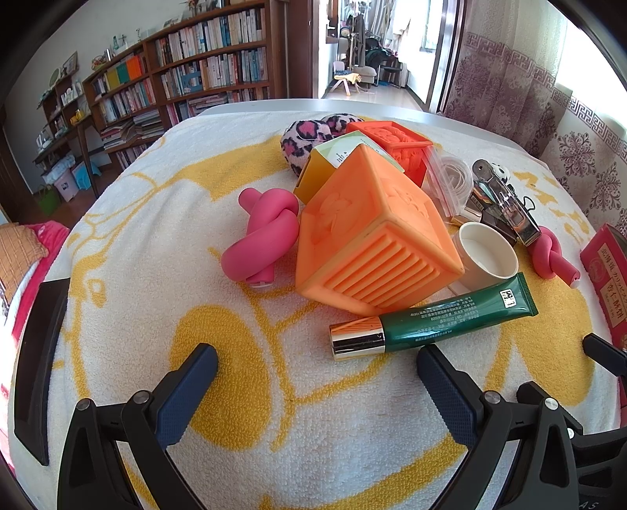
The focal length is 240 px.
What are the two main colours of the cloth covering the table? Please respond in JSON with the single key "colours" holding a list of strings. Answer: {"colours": ["white", "yellow"]}
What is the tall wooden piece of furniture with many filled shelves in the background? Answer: It is a bookcase filled with books.
which one closer to camera, the pink knot at x=262, y=235 or the leopard-print pouch at x=309, y=137? Answer: Of the pink knot at x=262, y=235 and the leopard-print pouch at x=309, y=137, the camera is closer to the pink knot.
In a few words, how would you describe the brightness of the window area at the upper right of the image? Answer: Very bright, overexposed
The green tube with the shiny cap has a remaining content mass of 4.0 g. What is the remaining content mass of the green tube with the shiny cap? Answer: The remaining content mass of the green tube is 4.0 g.
